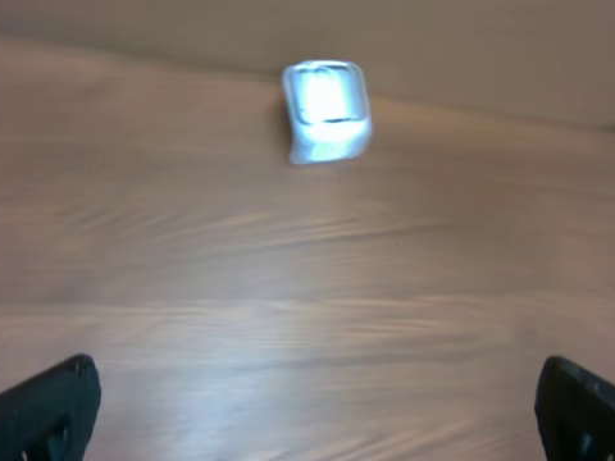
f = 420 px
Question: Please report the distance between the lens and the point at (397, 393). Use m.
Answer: 0.507 m

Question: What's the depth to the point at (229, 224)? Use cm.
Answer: 54.1 cm

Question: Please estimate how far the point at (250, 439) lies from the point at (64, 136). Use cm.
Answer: 43.0 cm

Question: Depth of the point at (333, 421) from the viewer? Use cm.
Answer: 47.0 cm

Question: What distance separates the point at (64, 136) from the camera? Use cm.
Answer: 52.7 cm

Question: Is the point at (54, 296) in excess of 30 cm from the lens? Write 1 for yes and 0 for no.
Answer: 1

